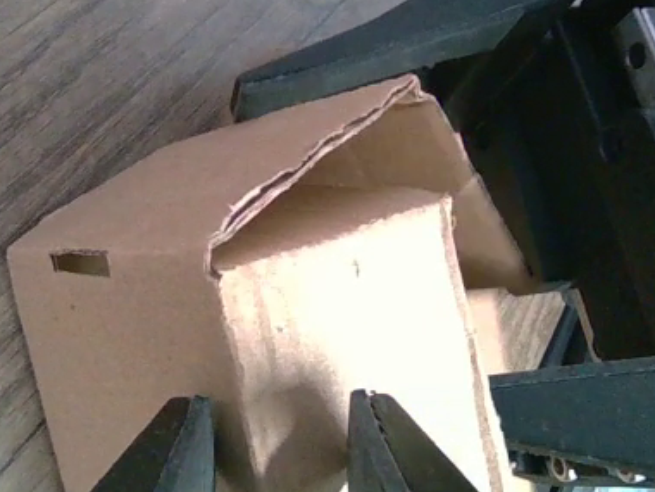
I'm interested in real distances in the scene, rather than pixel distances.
direct distance the spot at pixel x=590, y=97–the spot at pixel x=300, y=460	11.0 centimetres
direct distance the spot at pixel x=497, y=95–the spot at pixel x=531, y=178	2.4 centimetres
direct distance the spot at pixel x=68, y=163–the spot at pixel x=376, y=420	12.0 centimetres
the spot at pixel x=355, y=356 depth	10.1 centimetres
the spot at pixel x=68, y=163 compared to the spot at pixel x=300, y=460, nearer	the spot at pixel x=300, y=460
nearest pick (the spot at pixel x=590, y=97, the spot at pixel x=376, y=420)	the spot at pixel x=376, y=420
the spot at pixel x=497, y=95 depth	18.1 centimetres
